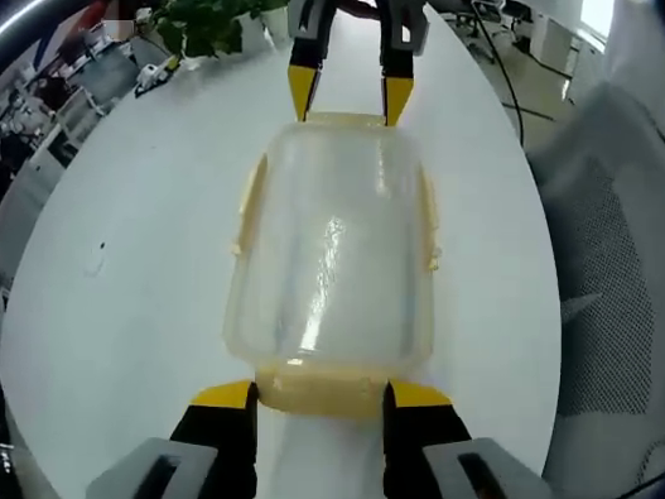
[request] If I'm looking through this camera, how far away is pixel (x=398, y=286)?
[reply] 7.1 in.
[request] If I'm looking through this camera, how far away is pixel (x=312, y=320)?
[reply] 6.8 in.
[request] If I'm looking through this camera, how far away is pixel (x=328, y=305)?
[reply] 6.9 in.
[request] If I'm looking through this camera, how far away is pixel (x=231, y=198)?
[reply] 11.6 in.
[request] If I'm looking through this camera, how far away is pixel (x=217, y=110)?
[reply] 16.3 in.
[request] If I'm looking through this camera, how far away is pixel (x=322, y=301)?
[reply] 7.0 in.
